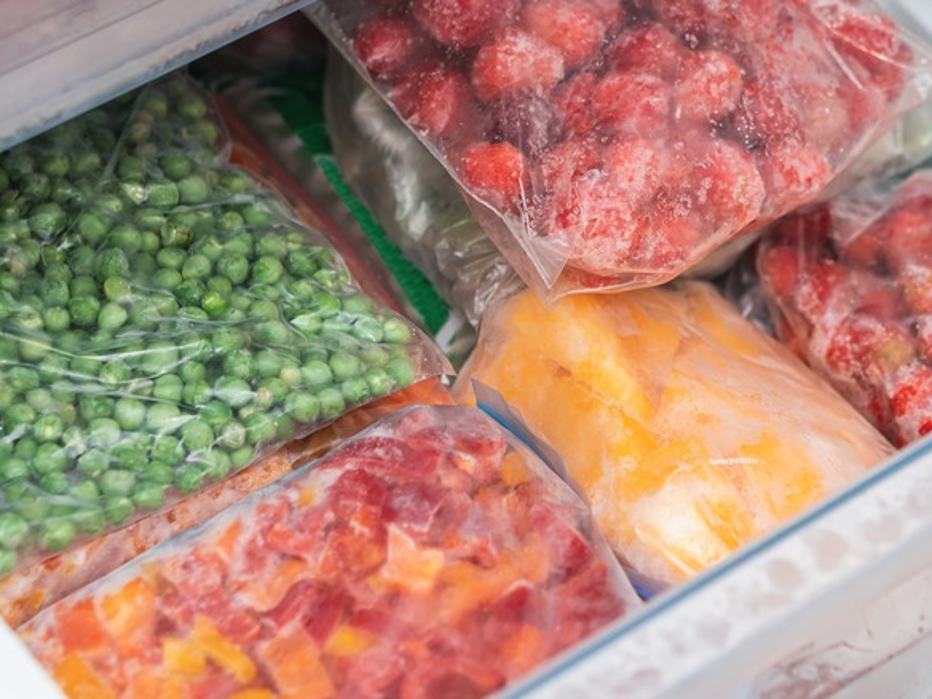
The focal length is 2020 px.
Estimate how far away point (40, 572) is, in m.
0.56
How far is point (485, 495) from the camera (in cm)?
56.5
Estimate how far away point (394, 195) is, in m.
0.69
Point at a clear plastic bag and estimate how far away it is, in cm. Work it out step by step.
Position in the image: (672, 420)
Endpoints: (481, 334), (835, 487)
Apparent span = sqrt((835 - 481)^2 + (487 - 334)^2) = 386 px
True span ≈ 11.8 cm
Distance from the camera = focal length * true span / apparent span = 2020 * 11.8 / 386 = 61.8 cm
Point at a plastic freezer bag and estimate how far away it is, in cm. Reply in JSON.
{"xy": [184, 511], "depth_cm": 57.8}
